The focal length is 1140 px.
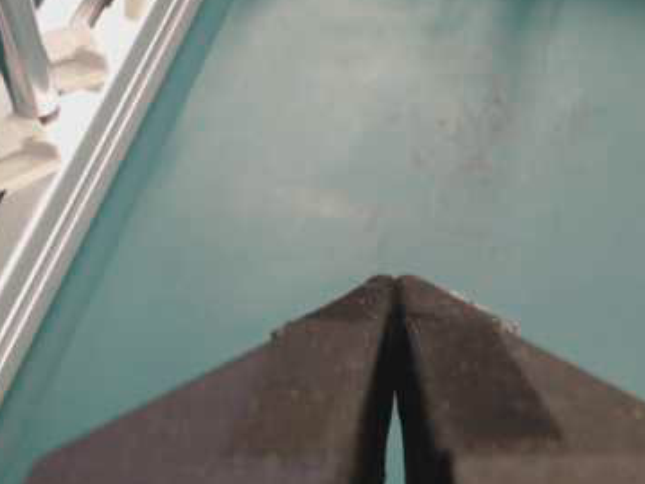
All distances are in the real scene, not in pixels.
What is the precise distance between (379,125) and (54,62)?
90 millimetres

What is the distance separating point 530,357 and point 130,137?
8.75 inches

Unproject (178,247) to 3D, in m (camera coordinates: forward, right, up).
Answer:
(0.297, -0.037, -0.001)

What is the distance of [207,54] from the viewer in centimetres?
33.5

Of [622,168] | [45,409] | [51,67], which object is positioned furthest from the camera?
[622,168]

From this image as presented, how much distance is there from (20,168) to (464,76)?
0.428 ft

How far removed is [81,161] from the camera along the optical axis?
11.33 inches

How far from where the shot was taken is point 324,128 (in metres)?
0.321

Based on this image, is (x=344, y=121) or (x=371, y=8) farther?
(x=371, y=8)

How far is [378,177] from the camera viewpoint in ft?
1.023

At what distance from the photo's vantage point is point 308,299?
0.950 feet

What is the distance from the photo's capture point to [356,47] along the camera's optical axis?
33.8 centimetres

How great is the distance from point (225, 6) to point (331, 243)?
9.1 cm

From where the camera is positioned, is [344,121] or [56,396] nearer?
[56,396]

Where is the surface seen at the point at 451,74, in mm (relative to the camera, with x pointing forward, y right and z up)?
(333, 38, 49)

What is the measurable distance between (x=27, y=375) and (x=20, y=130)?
59 millimetres

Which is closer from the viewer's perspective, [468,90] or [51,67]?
[51,67]

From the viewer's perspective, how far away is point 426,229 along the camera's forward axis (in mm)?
302

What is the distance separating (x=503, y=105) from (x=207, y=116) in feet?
0.277

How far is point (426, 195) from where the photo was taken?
1.012ft

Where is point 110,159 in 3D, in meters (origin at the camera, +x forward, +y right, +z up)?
(0.304, -0.056, 0.022)

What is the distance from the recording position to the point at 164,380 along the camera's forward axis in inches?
10.86

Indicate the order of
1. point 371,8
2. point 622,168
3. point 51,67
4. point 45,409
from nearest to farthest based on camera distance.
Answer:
point 45,409 < point 51,67 < point 622,168 < point 371,8
